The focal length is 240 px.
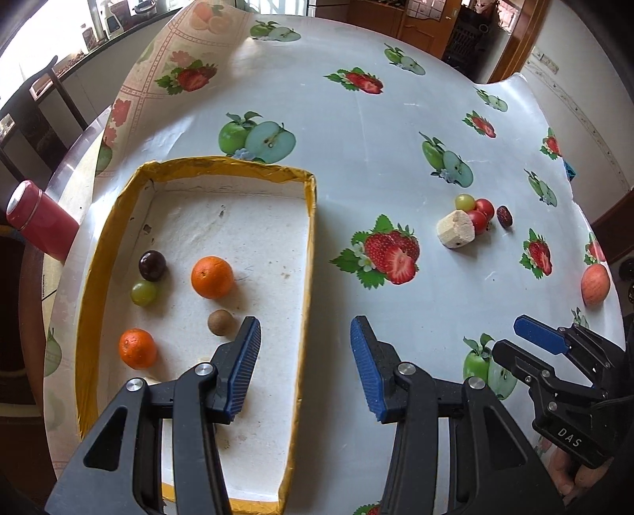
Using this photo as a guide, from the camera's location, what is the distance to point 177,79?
0.827 feet

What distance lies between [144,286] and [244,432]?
150 millimetres

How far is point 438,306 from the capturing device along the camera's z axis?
208 millimetres

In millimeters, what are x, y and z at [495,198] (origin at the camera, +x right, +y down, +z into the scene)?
(275, -89, 262)

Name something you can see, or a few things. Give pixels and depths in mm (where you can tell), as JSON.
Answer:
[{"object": "green grape", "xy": [144, 293], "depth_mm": 178}, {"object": "fruit-print tablecloth", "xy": [357, 119], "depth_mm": 265}, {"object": "dark grape", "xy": [153, 266], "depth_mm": 187}, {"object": "brown longan", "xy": [220, 322], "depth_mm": 173}, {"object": "apple", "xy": [595, 283]}, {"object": "red canister", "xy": [38, 220]}]

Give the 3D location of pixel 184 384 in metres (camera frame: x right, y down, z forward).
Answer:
(-0.040, 0.041, 0.066)

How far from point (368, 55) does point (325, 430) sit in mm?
535

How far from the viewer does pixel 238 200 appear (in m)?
0.236

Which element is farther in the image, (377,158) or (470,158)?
(470,158)

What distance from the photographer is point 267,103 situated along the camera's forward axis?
0.261 metres

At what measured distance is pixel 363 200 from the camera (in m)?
0.245

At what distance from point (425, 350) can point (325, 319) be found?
0.322ft

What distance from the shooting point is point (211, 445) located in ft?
0.151

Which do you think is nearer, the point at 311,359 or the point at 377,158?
the point at 311,359

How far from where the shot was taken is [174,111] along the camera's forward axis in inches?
10.02

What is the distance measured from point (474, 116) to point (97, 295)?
2.044 feet

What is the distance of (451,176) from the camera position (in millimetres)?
266

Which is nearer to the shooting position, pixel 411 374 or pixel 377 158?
pixel 411 374
